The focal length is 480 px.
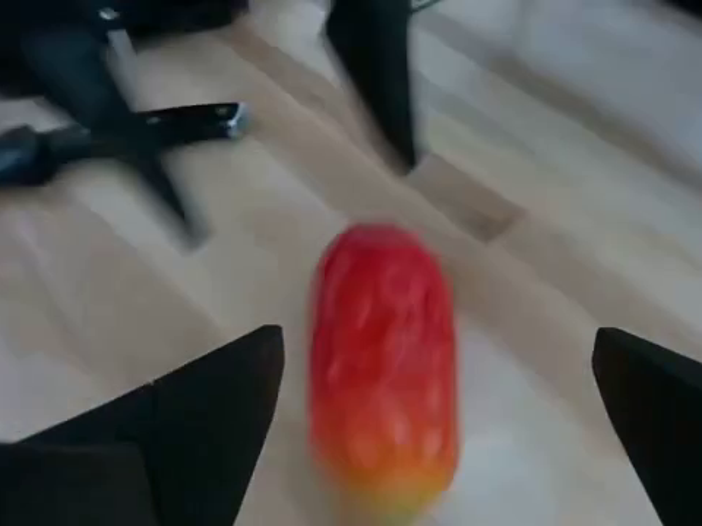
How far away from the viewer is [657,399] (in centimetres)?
7.9

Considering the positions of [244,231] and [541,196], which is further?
[541,196]

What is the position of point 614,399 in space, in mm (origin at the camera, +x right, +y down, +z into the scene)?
(54, 28, 93)

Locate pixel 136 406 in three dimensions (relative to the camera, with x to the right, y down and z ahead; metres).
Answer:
(-0.030, 0.020, 0.070)

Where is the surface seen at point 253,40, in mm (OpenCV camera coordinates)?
(-69, -160, 350)

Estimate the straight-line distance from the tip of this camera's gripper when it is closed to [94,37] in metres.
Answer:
0.117

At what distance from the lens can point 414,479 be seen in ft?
0.442

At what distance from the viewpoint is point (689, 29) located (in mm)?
392

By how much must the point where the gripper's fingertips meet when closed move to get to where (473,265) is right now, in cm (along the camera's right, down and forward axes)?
(4.2, -1.8, 13.2)

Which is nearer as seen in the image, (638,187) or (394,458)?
(394,458)

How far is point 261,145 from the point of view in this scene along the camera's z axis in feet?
0.937

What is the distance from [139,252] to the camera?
240 millimetres

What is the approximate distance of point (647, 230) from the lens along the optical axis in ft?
0.839

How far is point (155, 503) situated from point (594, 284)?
0.748ft

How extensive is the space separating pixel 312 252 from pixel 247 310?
43mm

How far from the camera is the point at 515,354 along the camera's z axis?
0.211 metres

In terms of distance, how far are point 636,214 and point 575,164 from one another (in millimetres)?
48

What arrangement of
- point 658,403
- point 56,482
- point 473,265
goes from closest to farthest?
1. point 56,482
2. point 658,403
3. point 473,265

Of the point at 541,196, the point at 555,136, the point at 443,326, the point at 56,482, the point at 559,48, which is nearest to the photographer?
the point at 56,482

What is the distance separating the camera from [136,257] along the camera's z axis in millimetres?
238

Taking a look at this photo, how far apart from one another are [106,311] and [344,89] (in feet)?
0.652

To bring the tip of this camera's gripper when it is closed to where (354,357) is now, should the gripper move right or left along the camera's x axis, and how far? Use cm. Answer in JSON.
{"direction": "left", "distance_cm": 2.0}

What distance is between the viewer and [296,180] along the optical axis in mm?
271

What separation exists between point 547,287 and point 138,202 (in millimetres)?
216

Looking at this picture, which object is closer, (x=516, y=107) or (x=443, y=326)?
(x=443, y=326)

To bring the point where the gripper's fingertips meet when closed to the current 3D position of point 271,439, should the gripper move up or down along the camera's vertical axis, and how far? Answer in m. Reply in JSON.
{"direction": "down", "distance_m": 0.050}
